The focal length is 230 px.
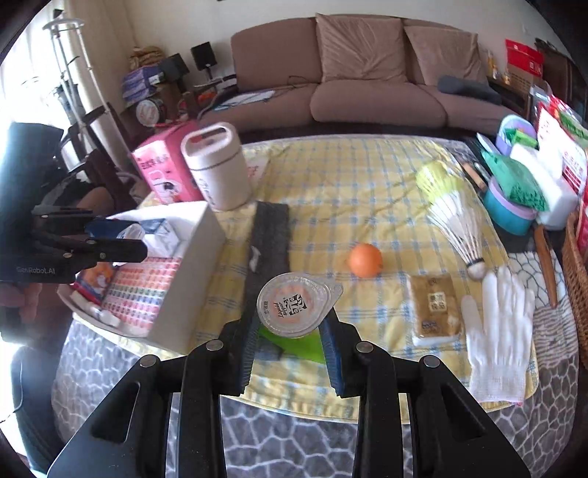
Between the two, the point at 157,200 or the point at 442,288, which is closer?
the point at 442,288

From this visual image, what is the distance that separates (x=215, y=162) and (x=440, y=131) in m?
1.005

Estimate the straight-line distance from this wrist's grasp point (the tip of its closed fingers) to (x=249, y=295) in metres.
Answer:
0.138

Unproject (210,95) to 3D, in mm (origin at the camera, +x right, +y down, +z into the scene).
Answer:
(-469, -886, 1084)

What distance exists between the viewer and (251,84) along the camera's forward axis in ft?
4.142

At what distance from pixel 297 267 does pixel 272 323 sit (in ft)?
0.584

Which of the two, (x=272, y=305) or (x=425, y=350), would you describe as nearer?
(x=272, y=305)

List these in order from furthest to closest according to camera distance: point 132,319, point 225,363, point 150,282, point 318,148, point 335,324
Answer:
point 318,148 > point 150,282 > point 132,319 > point 335,324 > point 225,363

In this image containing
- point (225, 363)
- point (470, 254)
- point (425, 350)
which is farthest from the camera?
point (470, 254)

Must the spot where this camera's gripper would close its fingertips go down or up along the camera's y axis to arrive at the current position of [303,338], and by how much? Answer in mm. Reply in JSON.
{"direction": "down", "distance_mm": 58}

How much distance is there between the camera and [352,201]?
339 mm

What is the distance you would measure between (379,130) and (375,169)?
64.3cm

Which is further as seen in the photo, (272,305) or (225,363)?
(272,305)

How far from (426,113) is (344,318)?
39.22 inches

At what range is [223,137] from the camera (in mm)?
320

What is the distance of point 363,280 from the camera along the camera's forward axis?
0.818ft

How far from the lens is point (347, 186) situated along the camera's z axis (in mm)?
367

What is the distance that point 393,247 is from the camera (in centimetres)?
26.9

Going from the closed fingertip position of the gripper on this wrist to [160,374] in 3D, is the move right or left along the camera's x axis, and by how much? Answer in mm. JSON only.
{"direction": "left", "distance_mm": 47}

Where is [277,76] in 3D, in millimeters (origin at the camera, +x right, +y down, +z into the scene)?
(-73, -1098, 1189)

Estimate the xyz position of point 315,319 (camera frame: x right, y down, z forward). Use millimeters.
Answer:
(13, 35, 101)

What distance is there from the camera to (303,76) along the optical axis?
1152 mm

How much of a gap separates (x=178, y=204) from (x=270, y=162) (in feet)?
0.791

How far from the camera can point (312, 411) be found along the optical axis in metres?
0.165

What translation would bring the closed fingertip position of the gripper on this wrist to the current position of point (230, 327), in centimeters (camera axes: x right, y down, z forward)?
(-2.7, 0.0, -3.7)

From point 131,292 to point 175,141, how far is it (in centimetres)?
26.4

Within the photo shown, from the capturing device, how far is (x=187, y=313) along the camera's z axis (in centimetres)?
22.8
